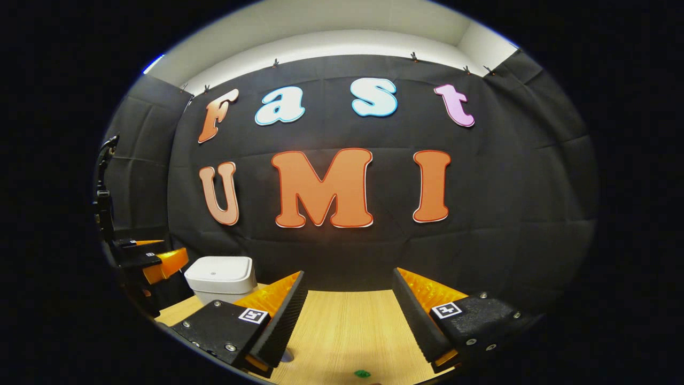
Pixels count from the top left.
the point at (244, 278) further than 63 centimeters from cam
no

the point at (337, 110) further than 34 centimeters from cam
yes

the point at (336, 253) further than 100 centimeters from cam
no

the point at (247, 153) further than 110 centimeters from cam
no

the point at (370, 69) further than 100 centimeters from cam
no

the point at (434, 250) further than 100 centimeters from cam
no

